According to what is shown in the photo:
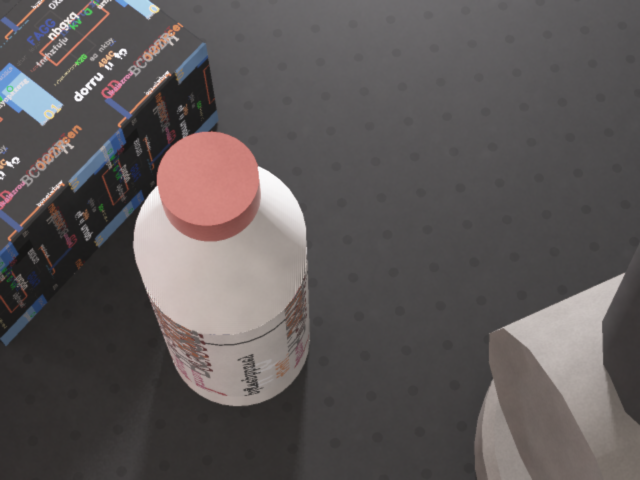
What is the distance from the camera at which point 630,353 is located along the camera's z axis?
0.369 m

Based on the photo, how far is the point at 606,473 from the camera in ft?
1.270

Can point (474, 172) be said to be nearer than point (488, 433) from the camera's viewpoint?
No

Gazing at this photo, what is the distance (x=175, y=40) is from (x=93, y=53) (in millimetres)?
31

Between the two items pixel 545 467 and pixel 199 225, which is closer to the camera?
pixel 199 225

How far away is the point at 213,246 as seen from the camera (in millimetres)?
412

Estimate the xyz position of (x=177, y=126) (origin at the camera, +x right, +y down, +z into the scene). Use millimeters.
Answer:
(-57, -46, 548)

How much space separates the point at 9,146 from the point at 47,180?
0.067 feet

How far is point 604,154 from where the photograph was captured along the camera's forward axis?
57.7cm

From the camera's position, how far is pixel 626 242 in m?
0.562

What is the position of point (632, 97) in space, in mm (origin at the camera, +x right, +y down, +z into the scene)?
(134, -61, 586)

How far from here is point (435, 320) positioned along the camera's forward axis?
55.0cm

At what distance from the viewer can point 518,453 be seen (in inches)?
19.50

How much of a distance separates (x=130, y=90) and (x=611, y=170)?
0.674ft

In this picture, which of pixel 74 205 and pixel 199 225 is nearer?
pixel 199 225

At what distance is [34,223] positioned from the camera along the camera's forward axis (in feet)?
1.625

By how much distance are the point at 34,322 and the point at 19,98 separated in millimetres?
95

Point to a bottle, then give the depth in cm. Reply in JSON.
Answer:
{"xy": [226, 270], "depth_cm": 42.0}
